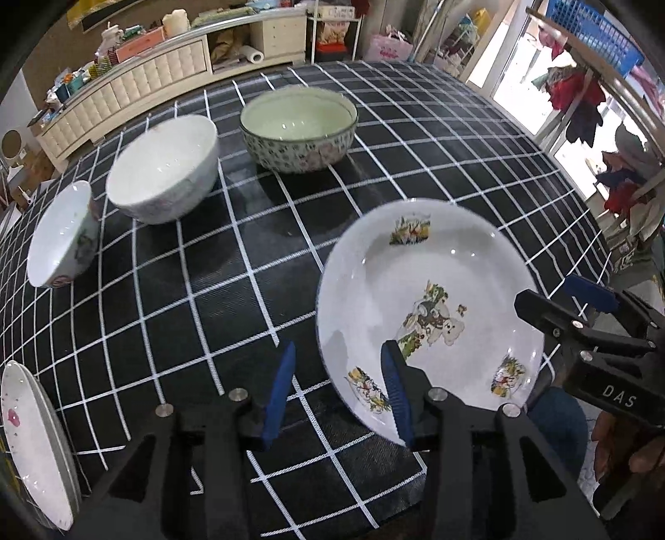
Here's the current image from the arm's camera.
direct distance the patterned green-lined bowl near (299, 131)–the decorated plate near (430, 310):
21.6 cm
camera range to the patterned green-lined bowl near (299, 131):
23.3 cm
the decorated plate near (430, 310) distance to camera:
18.0 cm
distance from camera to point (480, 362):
16.6 cm
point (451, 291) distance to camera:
18.7 cm
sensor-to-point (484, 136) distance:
30.6 cm
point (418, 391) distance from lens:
7.9 cm
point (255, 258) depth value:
18.9 cm
